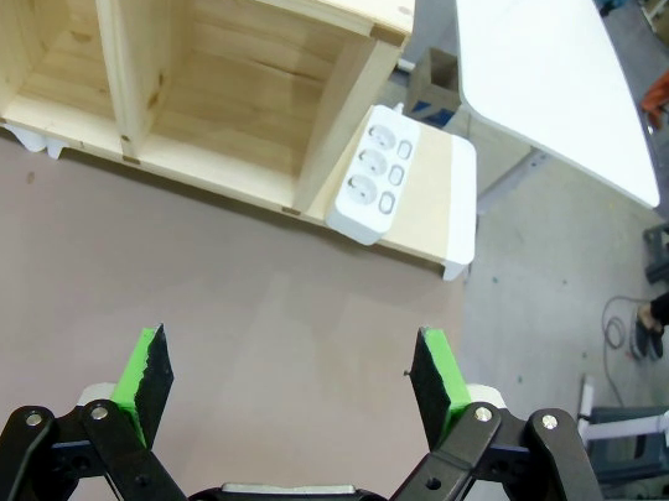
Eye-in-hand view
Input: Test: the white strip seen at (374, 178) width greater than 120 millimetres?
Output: no
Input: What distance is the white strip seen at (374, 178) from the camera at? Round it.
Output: The white strip seen at (374, 178) sits about 51 centimetres away.
